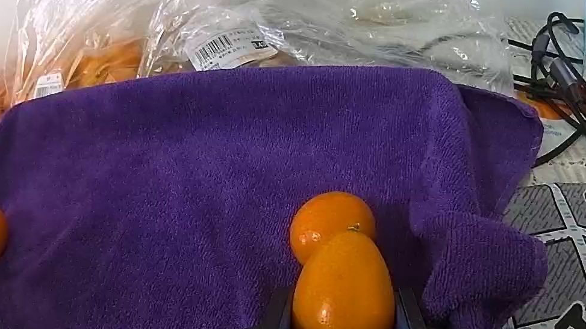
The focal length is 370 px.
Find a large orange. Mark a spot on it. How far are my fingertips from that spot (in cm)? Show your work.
Where the fingertips would meet: at (345, 307), depth ≈ 12.9 cm
Large orange: at (344, 306), depth ≈ 9.9 cm
Forward = object depth - fingertip depth = 9.9 - 12.9 = -3.0 cm
Right of the fingertips ≈ -0.1 cm
Down from the fingertips ≈ -0.9 cm
Total distance = √(forward² + right² + down²) = √((-3.0)² + (-0.1)² + (-0.9)²) = 3.1 cm
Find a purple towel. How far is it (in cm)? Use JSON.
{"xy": [150, 200], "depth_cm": 17.5}
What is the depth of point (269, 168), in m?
0.180
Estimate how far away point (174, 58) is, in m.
0.208
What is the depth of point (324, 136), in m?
0.183
